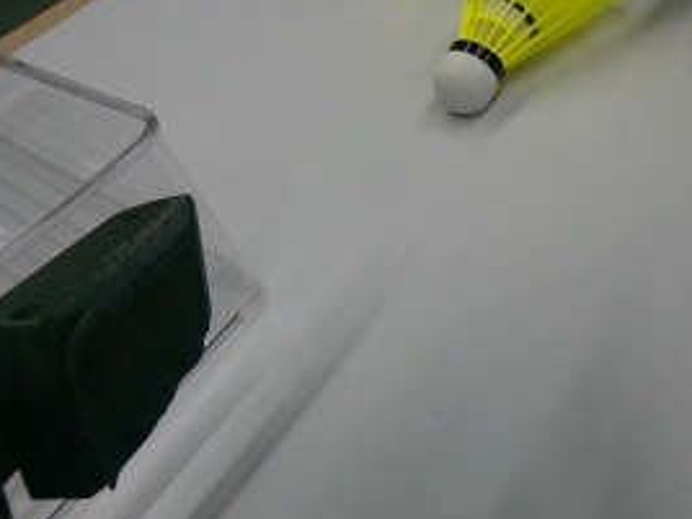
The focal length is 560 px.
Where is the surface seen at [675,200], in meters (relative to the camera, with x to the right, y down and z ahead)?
(0.115, -0.021, 0.182)

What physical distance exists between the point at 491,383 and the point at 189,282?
103mm

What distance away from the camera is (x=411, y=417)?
0.540ft

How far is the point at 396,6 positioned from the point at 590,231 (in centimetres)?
20.0

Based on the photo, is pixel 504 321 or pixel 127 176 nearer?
pixel 127 176

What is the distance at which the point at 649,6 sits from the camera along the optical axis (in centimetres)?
25.4

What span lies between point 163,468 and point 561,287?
13.6 centimetres

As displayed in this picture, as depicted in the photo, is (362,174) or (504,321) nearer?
(504,321)

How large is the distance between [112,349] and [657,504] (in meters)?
0.129

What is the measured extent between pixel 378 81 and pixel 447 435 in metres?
0.183

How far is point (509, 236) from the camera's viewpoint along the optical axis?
194mm

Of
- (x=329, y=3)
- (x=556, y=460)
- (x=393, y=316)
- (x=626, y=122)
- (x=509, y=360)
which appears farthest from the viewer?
(x=329, y=3)

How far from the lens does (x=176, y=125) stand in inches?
11.88

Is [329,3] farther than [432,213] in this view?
Yes

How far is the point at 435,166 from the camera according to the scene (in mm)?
228

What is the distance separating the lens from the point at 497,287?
7.20 inches

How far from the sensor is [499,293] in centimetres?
18.2

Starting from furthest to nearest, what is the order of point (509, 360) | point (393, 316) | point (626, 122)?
1. point (626, 122)
2. point (393, 316)
3. point (509, 360)

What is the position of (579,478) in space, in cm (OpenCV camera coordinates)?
(6.0, 5.7, 14.0)

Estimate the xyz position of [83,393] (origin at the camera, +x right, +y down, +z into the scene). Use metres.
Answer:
(-0.031, 0.016, 0.071)

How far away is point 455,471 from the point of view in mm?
151

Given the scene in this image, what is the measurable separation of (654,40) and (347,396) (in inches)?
8.25

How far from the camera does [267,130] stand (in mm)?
276
